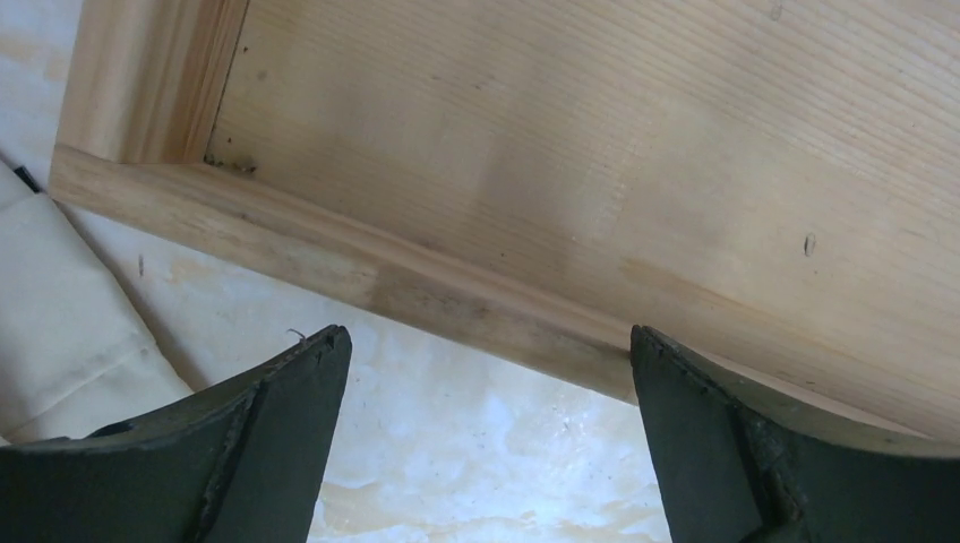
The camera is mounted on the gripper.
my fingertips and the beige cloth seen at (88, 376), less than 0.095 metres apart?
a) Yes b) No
b) No
